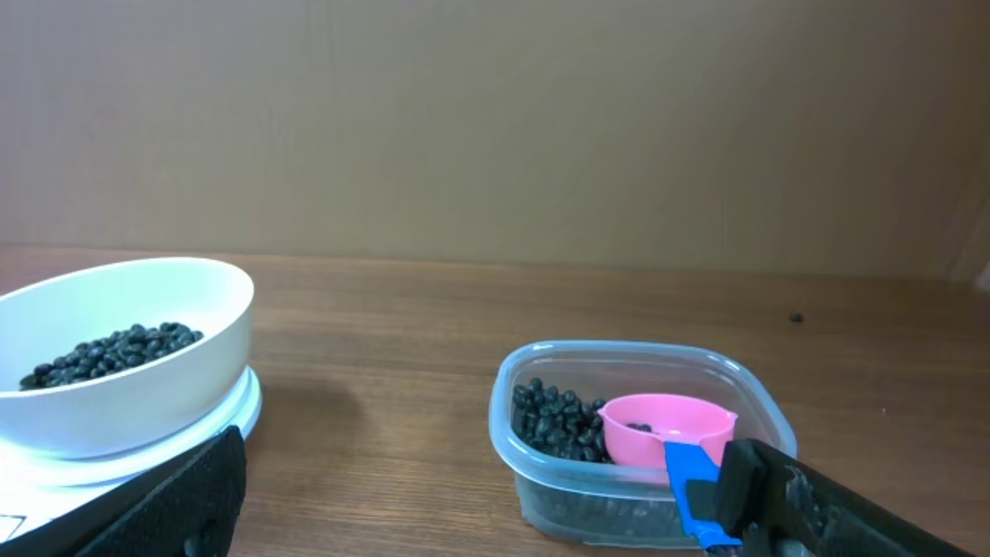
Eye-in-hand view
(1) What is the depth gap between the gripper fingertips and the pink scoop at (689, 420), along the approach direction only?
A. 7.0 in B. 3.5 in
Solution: A
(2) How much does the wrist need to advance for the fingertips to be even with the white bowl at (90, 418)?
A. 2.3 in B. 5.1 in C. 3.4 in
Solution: B
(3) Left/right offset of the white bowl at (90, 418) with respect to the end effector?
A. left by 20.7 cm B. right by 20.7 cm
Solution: A
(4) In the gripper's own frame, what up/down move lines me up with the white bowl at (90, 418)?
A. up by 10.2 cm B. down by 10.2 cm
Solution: B
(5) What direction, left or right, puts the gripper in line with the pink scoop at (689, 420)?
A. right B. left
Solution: A
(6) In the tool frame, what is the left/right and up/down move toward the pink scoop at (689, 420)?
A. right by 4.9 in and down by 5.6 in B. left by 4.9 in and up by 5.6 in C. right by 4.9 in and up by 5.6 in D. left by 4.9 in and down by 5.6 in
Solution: A
